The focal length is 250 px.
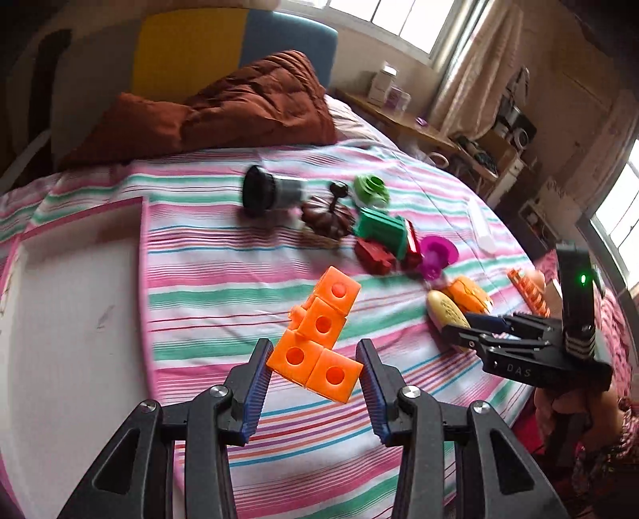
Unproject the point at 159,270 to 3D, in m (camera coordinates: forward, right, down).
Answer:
(0.183, -0.133, -0.007)

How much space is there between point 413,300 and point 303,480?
0.20 m

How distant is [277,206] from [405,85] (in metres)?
1.53

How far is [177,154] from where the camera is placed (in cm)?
29.4

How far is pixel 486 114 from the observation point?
1.12 m

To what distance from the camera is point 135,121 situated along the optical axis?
0.724 ft

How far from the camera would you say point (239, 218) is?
25.0 centimetres

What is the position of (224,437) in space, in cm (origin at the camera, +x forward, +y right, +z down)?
(6.1, -2.8, 5.0)

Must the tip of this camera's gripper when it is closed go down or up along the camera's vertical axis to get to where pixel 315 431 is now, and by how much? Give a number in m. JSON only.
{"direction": "down", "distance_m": 0.068}

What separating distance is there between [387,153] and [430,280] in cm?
37.6

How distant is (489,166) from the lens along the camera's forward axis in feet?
4.17

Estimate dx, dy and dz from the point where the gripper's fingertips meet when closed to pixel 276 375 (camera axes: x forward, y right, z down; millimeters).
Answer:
(33, -26, 34)

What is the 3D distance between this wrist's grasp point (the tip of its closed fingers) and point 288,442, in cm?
7.3

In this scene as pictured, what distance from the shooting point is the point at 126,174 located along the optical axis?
239 millimetres

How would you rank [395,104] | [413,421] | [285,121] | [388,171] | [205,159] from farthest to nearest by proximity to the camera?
[395,104] → [388,171] → [285,121] → [205,159] → [413,421]

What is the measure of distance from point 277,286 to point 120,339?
0.461 ft

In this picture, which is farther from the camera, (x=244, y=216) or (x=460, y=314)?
(x=244, y=216)

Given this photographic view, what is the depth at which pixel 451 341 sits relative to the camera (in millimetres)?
205

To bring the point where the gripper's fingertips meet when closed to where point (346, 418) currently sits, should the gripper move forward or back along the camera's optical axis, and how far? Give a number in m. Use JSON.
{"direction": "forward", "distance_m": 0.024}

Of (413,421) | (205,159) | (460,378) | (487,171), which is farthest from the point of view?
(487,171)

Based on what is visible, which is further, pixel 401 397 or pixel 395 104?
pixel 395 104

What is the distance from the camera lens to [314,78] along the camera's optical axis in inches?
17.09

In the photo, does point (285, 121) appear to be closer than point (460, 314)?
No

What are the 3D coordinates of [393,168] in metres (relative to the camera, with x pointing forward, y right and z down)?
(0.462, 0.167, -0.233)

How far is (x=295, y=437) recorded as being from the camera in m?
0.14

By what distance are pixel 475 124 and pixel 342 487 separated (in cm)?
195.6

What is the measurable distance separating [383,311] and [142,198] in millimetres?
259
